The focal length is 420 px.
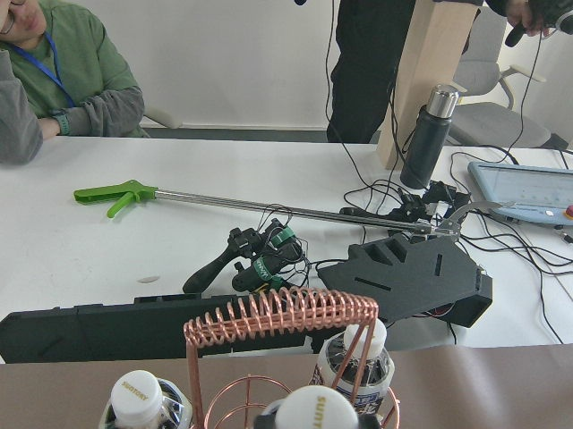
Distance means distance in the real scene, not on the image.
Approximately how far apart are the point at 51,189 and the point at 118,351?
497 millimetres

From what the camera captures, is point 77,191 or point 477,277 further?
point 77,191

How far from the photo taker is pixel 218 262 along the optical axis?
68.7cm

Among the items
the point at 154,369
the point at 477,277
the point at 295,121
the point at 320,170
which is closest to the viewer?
the point at 154,369

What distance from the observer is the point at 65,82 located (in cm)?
109.9

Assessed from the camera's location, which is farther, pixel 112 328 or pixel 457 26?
pixel 457 26

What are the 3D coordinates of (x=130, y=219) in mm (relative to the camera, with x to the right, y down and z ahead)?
(-315, 5, 837)

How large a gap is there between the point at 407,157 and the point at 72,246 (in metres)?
0.74

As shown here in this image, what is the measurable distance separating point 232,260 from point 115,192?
1.106 feet

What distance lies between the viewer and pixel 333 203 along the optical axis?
938mm

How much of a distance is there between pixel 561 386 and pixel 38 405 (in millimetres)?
628

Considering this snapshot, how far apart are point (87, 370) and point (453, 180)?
2.981 ft

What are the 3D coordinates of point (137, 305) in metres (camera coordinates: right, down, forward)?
(-0.182, 0.108, 0.507)

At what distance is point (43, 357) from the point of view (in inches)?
20.98

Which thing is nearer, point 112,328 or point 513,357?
point 112,328

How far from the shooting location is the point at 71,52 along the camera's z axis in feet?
3.57

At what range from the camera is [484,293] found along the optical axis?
0.61 m

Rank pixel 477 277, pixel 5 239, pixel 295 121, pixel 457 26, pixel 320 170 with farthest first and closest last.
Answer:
pixel 295 121 → pixel 320 170 → pixel 457 26 → pixel 5 239 → pixel 477 277

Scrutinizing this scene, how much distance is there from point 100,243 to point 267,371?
0.45 meters

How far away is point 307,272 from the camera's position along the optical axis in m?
0.74

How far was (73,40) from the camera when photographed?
1087 millimetres

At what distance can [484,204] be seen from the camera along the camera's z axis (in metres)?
0.76

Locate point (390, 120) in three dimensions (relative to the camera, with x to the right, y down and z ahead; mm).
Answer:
(252, -235, 1010)
